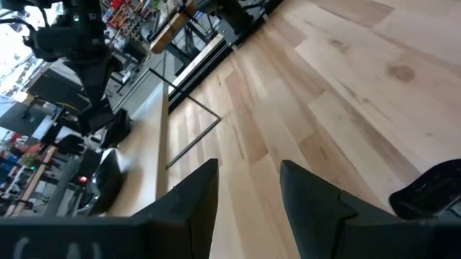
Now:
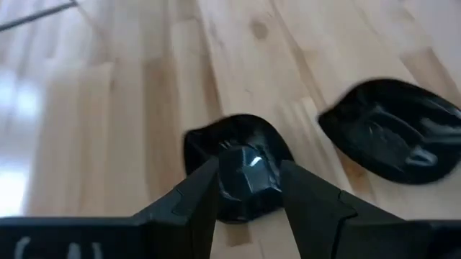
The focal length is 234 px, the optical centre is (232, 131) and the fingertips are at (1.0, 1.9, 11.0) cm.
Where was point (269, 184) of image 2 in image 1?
out of view
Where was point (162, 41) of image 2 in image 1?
[307, 119]
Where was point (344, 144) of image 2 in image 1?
out of view
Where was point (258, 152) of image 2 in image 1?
out of view
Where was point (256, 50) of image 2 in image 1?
[411, 92]
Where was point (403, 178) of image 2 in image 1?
out of view
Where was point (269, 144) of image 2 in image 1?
out of view
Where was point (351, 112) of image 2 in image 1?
out of view
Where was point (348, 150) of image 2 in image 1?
out of view
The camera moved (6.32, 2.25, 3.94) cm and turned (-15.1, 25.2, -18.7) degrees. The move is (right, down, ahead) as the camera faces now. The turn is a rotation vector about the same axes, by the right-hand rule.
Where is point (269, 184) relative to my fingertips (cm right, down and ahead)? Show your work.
In image 1: out of view, so can't triangulate
Estimated depth: about 18.0 cm
Right of the camera = (x - centre x) * depth / focal length = (269 - 232) * 18.0 / 234 = 2.8 cm
Down from the camera = (y - centre y) * depth / focal length = (184 - 131) * 18.0 / 234 = 4.1 cm
Offset = (right, down, depth) - fingertips = (2.8, 4.1, 18.0) - (1.0, 1.9, 11.0) = (1.8, 2.2, 7.0) cm
Is that point where the fingertips would close? no
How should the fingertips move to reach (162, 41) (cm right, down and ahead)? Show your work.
In image 1: (307, 119)
Lens distortion: small
With the camera's turn undone = (307, 119) rotated by (15.1, -25.2, 18.7) degrees = (214, 65)
Disparity in x = 214 - 162 = 52 px
Pixels from centre = 214 - 232 = -18 px
Depth = (focal length * move right - pixels from centre * move ahead) / disparity = (234 * 6.32 - (-18) * 3.94) / 52 = (1478.88 - (-70.92)) / 52 = 1549.8 / 52 = 29.8 cm
Right of the camera = (x - centre x) * depth / focal length = (162 - 232) * 29.8 / 234 = -8.9 cm
Down from the camera = (y - centre y) * depth / focal length = (41 - 131) * 29.8 / 234 = -11.5 cm
Offset = (right, down, depth) - fingertips = (-8.9, -11.5, 29.8) - (1.0, 1.9, 11.0) = (-9.9, -13.4, 18.8) cm
Is that point where the fingertips would close? no
